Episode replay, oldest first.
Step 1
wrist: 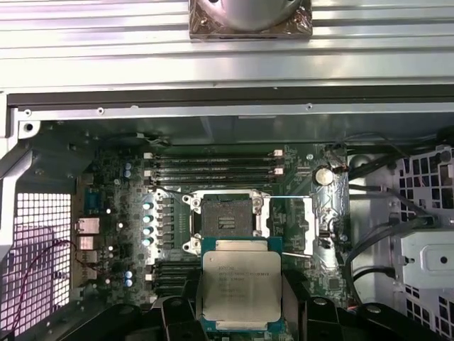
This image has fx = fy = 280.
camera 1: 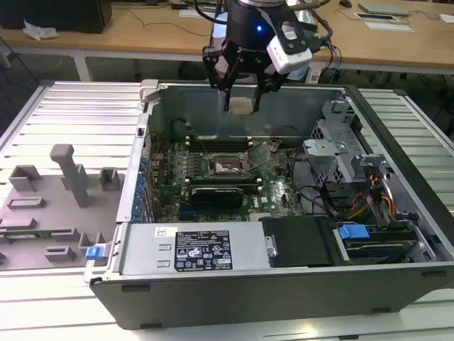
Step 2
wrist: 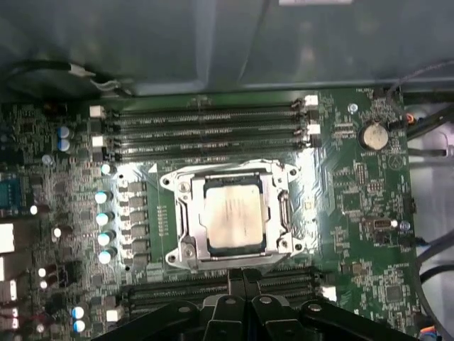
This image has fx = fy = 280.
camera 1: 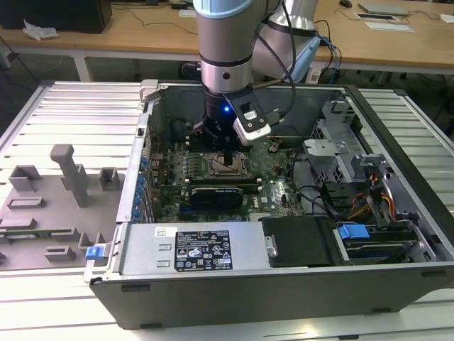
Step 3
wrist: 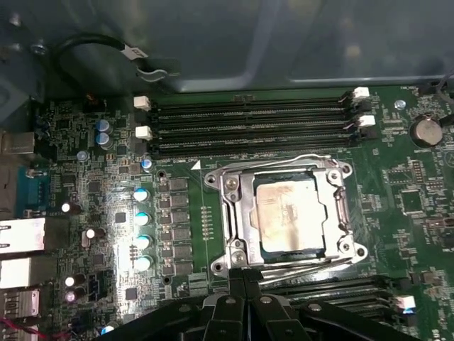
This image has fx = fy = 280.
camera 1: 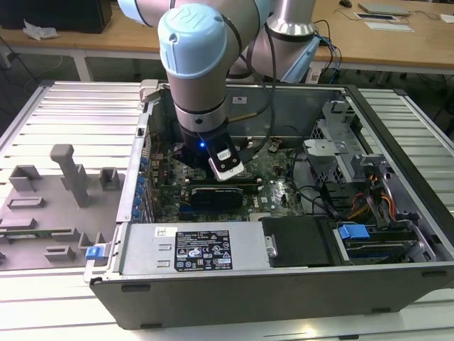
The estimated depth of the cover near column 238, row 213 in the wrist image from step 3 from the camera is 17.8 cm.
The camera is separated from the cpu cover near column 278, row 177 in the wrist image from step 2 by 20.6 cm.
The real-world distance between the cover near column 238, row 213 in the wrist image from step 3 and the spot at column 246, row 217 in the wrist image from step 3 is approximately 0.6 cm.
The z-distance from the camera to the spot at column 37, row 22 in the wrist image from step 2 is 11.6 cm.
